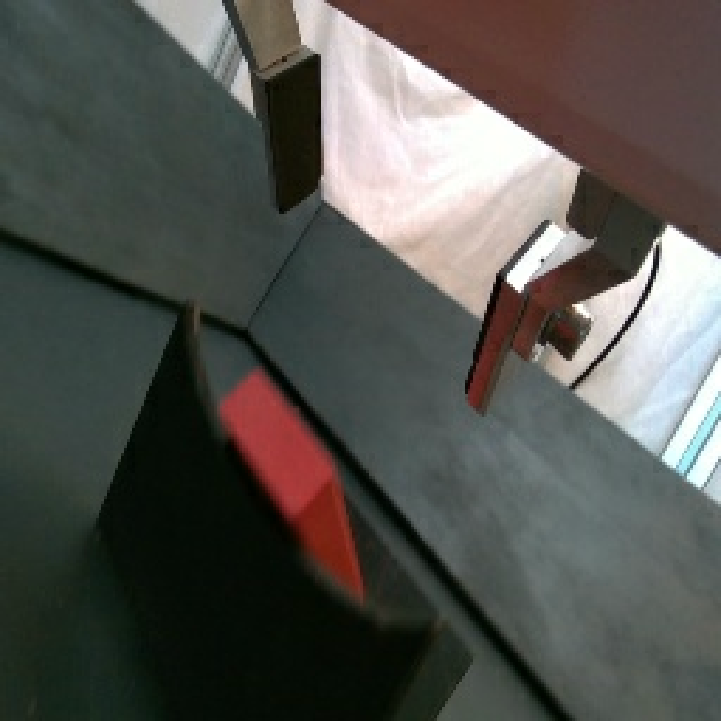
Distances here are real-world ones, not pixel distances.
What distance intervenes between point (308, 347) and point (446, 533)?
0.20 meters

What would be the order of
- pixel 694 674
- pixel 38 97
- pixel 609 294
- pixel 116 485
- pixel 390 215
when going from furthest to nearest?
pixel 390 215, pixel 609 294, pixel 38 97, pixel 694 674, pixel 116 485

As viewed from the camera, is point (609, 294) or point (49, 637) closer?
point (49, 637)

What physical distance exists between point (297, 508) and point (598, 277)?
84 mm

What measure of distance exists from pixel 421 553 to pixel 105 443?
8.96 inches

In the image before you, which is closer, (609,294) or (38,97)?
(38,97)

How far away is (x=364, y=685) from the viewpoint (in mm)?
104

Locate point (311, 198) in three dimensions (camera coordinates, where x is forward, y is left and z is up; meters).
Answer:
(0.591, 0.055, 0.166)

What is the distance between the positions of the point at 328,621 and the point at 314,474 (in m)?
0.03

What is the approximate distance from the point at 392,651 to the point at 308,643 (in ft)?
0.08

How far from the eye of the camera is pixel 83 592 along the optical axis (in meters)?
0.15

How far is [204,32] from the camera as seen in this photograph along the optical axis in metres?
0.92

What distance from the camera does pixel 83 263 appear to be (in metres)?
0.33

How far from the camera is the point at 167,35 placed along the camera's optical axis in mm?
424

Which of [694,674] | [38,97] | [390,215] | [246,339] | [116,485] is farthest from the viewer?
[390,215]

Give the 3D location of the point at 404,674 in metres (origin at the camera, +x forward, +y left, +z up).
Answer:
(0.100, -0.012, -0.053)

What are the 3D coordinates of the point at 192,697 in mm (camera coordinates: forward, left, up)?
(133, 48, -76)

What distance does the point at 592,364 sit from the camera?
49.7 cm

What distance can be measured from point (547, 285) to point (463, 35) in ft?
0.15

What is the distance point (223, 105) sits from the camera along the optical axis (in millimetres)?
476

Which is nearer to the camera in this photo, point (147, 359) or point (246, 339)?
point (147, 359)

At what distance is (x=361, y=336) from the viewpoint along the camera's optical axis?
18.05 inches

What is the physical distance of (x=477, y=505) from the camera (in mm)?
349
